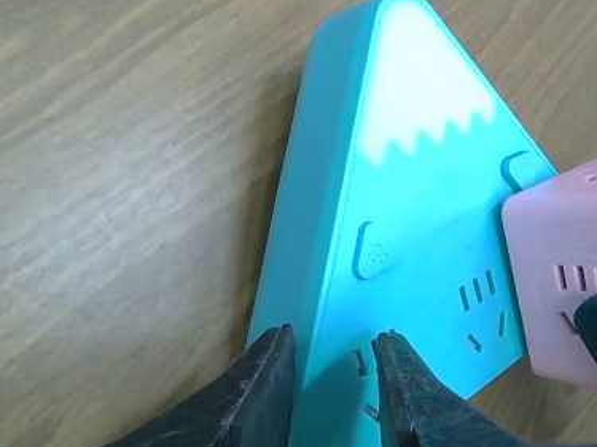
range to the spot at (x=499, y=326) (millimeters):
190
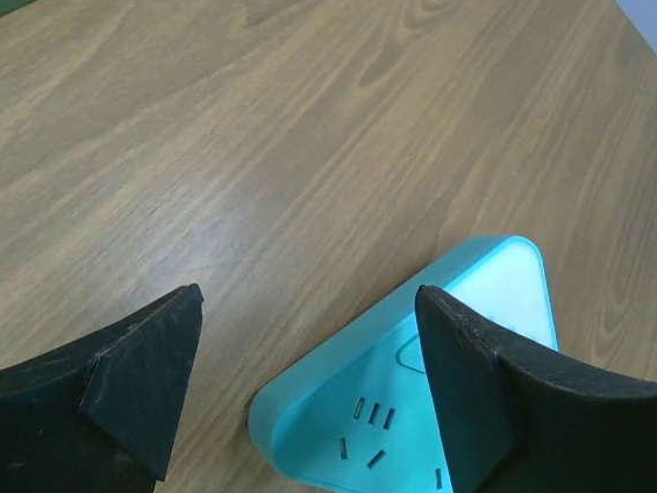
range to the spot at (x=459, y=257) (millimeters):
191
